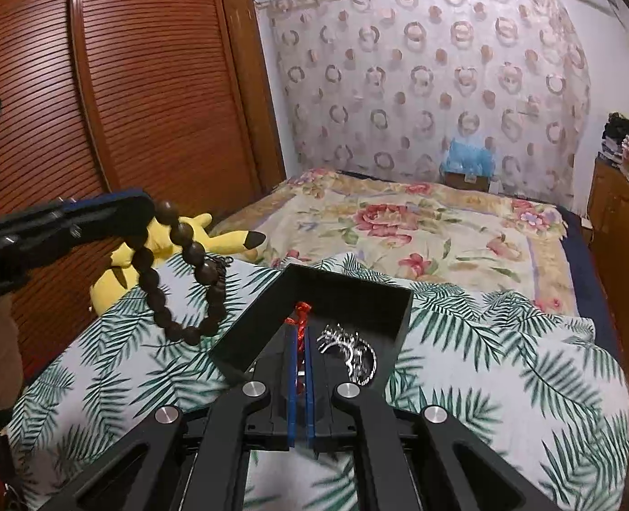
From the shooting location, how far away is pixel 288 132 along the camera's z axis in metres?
2.23

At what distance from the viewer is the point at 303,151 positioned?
2.27m

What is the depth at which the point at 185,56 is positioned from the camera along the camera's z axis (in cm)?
83.9

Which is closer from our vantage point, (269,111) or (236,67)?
(236,67)

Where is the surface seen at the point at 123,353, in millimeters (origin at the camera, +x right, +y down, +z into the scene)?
(-241, 123, 277)

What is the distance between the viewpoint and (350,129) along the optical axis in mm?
1954

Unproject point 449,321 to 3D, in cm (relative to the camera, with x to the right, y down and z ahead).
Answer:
(14.1, 6.7, 26.0)

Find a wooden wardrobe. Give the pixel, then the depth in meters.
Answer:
[98,96], 0.599 meters

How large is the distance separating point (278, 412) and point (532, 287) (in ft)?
2.80

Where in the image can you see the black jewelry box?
(347, 290)

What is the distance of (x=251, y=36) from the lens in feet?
5.46

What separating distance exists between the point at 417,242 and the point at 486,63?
143.6 centimetres

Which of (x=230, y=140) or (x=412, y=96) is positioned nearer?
(x=230, y=140)

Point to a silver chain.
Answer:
(350,352)

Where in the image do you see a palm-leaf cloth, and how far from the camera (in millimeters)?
(506, 367), 199 millimeters

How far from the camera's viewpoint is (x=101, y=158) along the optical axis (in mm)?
684

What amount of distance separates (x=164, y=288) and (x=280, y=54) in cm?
221.7

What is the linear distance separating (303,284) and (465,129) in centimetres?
185.9

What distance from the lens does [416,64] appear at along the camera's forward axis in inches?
57.09

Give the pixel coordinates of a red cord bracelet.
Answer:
(301, 318)

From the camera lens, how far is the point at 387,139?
1.87 meters

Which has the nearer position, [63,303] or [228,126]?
[63,303]
